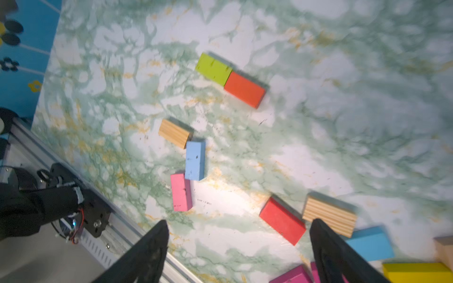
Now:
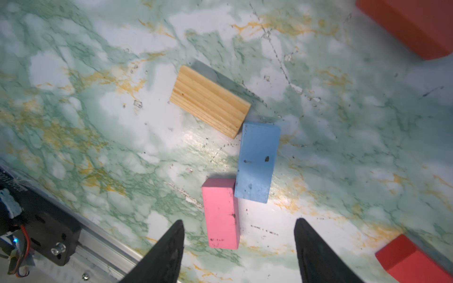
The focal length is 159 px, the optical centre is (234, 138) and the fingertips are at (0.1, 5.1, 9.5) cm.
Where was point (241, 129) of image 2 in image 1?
[186, 144]
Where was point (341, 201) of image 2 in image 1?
[238, 179]
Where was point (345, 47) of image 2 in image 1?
[226, 106]
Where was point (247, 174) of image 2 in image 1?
[189, 165]
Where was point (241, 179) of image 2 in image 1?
[187, 169]
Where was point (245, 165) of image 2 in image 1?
[188, 161]
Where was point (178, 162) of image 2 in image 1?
[162, 165]
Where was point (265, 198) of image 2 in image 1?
[198, 177]
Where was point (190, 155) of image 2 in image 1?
[167, 160]
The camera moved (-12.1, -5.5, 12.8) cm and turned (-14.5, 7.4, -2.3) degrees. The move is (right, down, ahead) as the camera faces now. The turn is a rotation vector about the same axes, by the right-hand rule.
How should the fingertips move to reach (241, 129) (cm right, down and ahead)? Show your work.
Match in image 1: (186, 144)
Lens distortion: small
With the camera's turn undone = (186, 144) rotated by (14.5, -7.4, 2.3) degrees = (162, 100)
Parallax in x = 162 − 241 = -79 px
Pixels from centre = 162 − 234 = -72 px
Depth = (focal length × move right − pixels from centre × move ahead) / parallax = (159 × (-12.1) − (-72) × 12.8) / (-79) = (-1923.9 − (-921.6)) / (-79) = -1002.3 / (-79) = 12.7 cm
Right of the camera = (x − centre x) × depth / focal length = (241 − 234) × 12.7 / 159 = 0.6 cm
Down from the camera = (y − centre y) × depth / focal length = (129 − 138) × 12.7 / 159 = -0.7 cm
From the fingertips = (right, down, depth) − fingertips = (0.6, -0.7, 12.7) − (0.1, 5.1, 9.5) = (0.5, -5.8, 3.2) cm
Between the fingers? no
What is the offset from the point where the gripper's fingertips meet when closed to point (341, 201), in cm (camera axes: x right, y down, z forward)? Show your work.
Match in image 1: (238, 179)
Lens distortion: small
With the camera's turn undone = (238, 179) rotated by (14.5, -7.4, 2.3) degrees = (217, 138)
Parallax in x = 217 − 341 = -124 px
Pixels from centre = 217 − 234 = -17 px
Depth = (focal length × move right − pixels from centre × move ahead) / parallax = (159 × (-12.1) − (-17) × 12.8) / (-124) = (-1923.9 − (-217.6)) / (-124) = -1706.3 / (-124) = 13.8 cm
Right of the camera ≈ 9.3 cm
Down from the camera ≈ 5.1 cm
From the fingertips = (right, down, depth) − fingertips = (9.3, 5.1, 13.8) − (0.1, 5.1, 9.5) = (9.2, 0.0, 4.3) cm
Between the fingers? no
